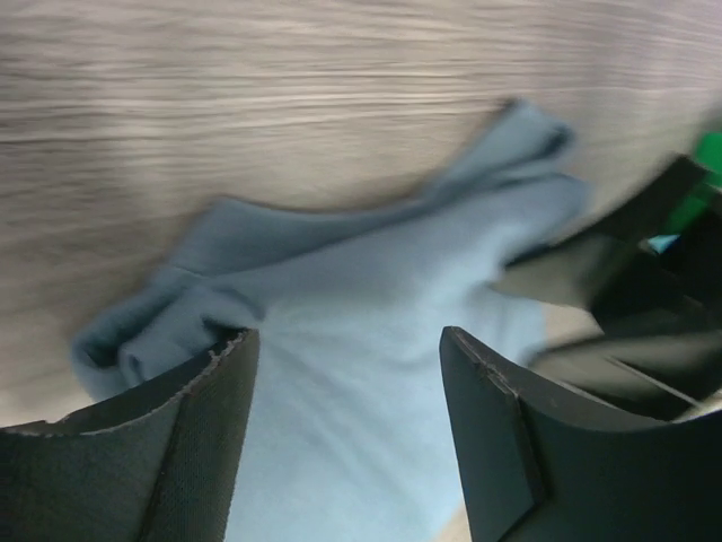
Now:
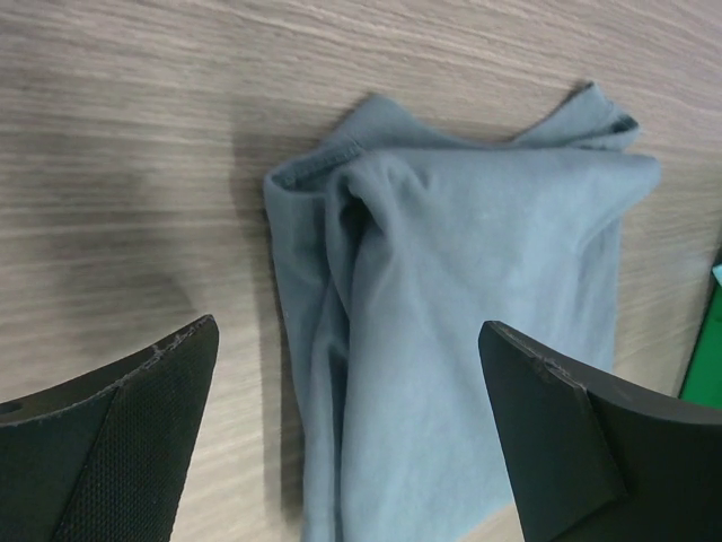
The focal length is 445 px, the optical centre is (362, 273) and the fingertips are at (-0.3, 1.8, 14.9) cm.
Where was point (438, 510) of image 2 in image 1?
out of view
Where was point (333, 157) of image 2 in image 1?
[162, 298]
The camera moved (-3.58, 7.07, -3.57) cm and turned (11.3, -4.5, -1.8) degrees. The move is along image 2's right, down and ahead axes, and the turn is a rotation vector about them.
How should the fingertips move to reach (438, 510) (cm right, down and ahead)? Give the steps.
In image 1: out of view, so can't triangulate
Depth ≈ 21.8 cm
Right of the camera ≈ 3.8 cm
Down from the camera ≈ 11.8 cm
Offset = (right, down, depth) − fingertips = (3.8, 11.8, 21.8) − (-0.3, 1.8, 14.9) = (4.1, 10.0, 6.9) cm
Between the fingers? no
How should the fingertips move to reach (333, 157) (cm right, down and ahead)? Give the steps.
In image 1: (162, 298)
Lens distortion: small
Corrected for the turn = (162, 298) rotated by (-11.3, 4.5, 1.8) degrees = (196, 380)
Parallax in y = 380 − 157 = 223 px
Pixels from centre = 380 − 273 = 107 px
Depth = (focal length × move down − pixels from centre × move ahead) / parallax = (445 × 7.07 − 107 × (-3.57)) / 223 = (3146.15 − (-381.99)) / 223 = 3528.14 / 223 = 15.8 cm
Right of the camera = (x − centre x) × depth / focal length = (333 − 362) × 15.8 / 445 = -1.0 cm
Down from the camera = (y − centre y) × depth / focal length = (157 − 273) × 15.8 / 445 = -4.1 cm
Offset = (right, down, depth) − fingertips = (-1.0, -4.1, 15.8) − (-0.3, 1.8, 14.9) = (-0.7, -5.9, 0.9) cm
Between the fingers? no
